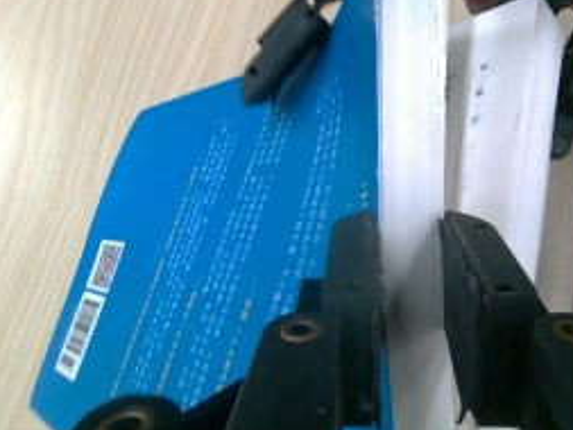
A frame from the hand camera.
<question>How far off is pixel [121, 164] from whoever took this picture?</question>
<answer>around 31.9 cm</answer>
<question>For this image, is the camera closer to pixel [286, 50] or not, when compared with pixel [494, 62]?</question>
<answer>no</answer>
<question>Relative to the camera, is pixel [343, 245] farther off than pixel [501, 417]?</question>
<answer>yes</answer>
<question>the depth at pixel [10, 121]?</question>
<answer>around 35.0 cm</answer>
